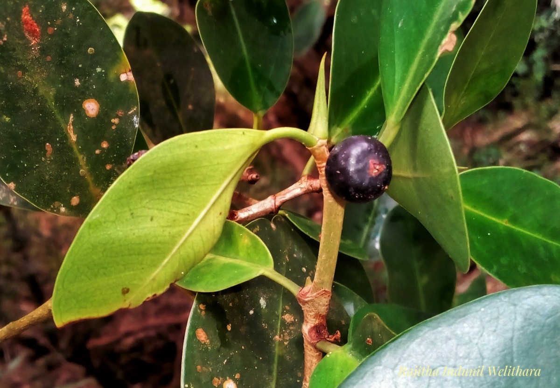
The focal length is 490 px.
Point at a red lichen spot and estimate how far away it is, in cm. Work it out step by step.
Position in the image: (30, 26)
Edge pixels: (23, 7), (36, 44)
Apparent size = √((36 − 23)² + (44 − 7)²) = 39 px
Actual size ≈ 1.0 cm
Depth = focal length × actual size ÷ apparent size = 490 × 1.0 ÷ 39 = 12.6 cm
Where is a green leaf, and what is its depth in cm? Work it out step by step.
Position in the image: (153, 223)
Edge pixels: (56, 322), (247, 129)
Apparent size = √((247 − 56)² + (322 − 129)²) = 272 px
Actual size ≈ 5.7 cm
Depth = focal length × actual size ÷ apparent size = 490 × 5.7 ÷ 272 = 10.3 cm
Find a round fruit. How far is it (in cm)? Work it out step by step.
Position in the image: (359, 169)
Edge pixels: (339, 196), (378, 140)
Apparent size = √((378 − 339)² + (196 − 140)²) = 68 px
Actual size ≈ 1.6 cm
Depth = focal length × actual size ÷ apparent size = 490 × 1.6 ÷ 68 = 11.5 cm
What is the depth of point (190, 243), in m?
0.11
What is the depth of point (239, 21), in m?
0.18
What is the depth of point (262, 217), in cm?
16.9
